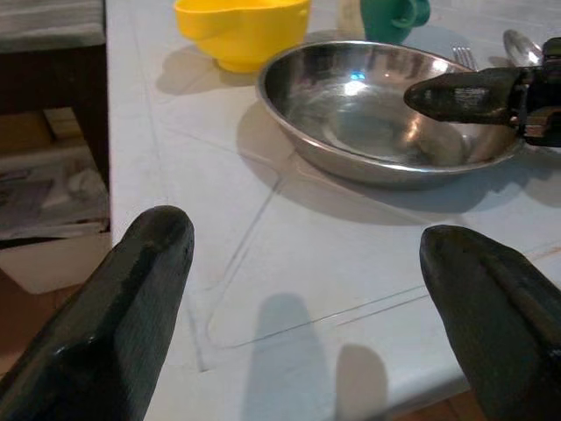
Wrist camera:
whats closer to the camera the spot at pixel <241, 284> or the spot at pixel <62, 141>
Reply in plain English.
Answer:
For the spot at pixel <241, 284> versus the spot at pixel <62, 141>, closer to the camera is the spot at pixel <241, 284>.
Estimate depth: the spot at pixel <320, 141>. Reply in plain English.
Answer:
The depth of the spot at pixel <320, 141> is 18.2 cm.
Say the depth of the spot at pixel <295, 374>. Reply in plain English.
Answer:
The distance between the camera and the spot at pixel <295, 374> comes out to 12.3 cm.
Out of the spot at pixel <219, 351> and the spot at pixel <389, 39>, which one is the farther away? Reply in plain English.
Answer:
Between the spot at pixel <219, 351> and the spot at pixel <389, 39>, the one lying at greater depth is the spot at pixel <389, 39>.
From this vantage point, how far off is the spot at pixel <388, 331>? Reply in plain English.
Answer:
From the viewpoint of this photo, the spot at pixel <388, 331> is 13.5 cm away.
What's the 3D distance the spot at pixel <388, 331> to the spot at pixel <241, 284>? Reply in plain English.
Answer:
The distance separating the spot at pixel <388, 331> and the spot at pixel <241, 284> is roughly 6.1 cm.
